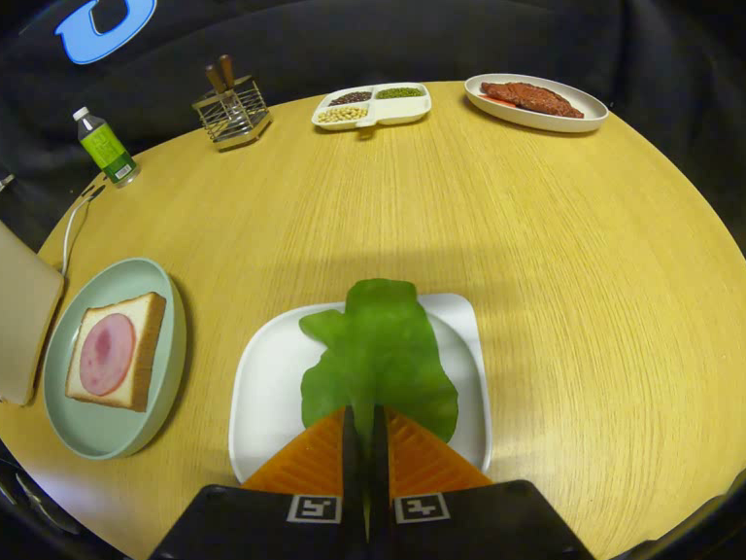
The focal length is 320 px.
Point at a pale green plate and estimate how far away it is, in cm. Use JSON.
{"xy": [120, 428], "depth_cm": 16.3}
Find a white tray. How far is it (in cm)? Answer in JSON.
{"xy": [392, 112], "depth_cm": 35.1}
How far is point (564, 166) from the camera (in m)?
0.259
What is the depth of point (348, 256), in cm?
23.2
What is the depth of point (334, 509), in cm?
6.1
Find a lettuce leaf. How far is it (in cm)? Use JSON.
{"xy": [380, 367], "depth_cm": 15.7}
